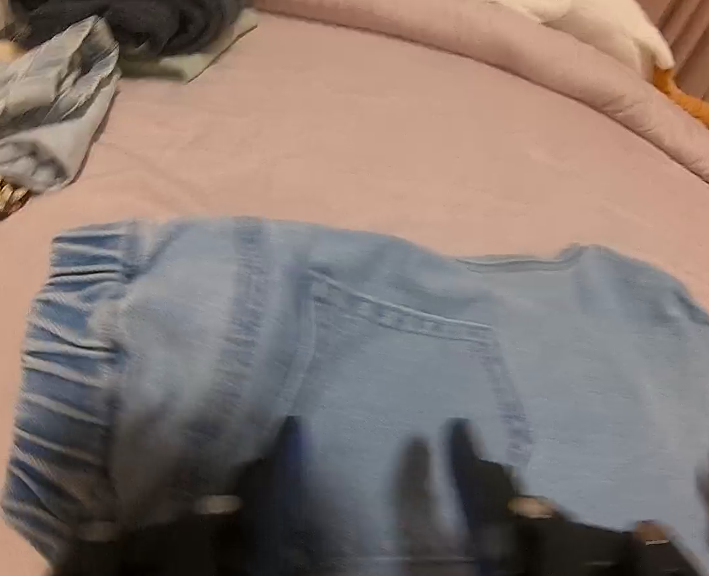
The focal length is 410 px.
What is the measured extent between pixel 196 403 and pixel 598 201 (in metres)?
0.325

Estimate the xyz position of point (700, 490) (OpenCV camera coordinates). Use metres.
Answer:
(0.186, 0.104, 0.136)

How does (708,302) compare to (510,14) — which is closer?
(708,302)

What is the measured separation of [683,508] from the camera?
12.8 cm

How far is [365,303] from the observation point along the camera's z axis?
0.149m

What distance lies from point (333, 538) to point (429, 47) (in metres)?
0.487

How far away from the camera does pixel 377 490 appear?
0.113 m

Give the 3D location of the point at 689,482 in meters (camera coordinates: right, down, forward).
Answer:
(0.175, 0.097, 0.138)

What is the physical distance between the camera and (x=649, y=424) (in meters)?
0.155

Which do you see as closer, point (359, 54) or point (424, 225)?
point (424, 225)

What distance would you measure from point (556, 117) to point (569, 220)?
213 millimetres

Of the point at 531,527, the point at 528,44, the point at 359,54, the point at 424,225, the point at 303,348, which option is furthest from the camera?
the point at 528,44

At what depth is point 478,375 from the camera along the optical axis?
0.482ft

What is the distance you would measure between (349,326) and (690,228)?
0.431 m

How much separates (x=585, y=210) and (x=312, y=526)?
0.929 ft

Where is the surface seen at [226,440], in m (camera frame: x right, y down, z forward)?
(-0.036, 0.041, 0.101)

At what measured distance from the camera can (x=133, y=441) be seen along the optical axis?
90 mm

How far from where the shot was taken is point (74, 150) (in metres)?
0.158

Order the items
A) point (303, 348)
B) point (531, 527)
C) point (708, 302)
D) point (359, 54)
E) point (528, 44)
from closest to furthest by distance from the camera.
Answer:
point (531, 527) → point (303, 348) → point (708, 302) → point (359, 54) → point (528, 44)

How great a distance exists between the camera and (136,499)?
84 millimetres

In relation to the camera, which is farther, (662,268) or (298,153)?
(662,268)

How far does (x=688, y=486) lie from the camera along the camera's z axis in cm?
13.6

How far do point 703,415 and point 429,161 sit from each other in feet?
0.779
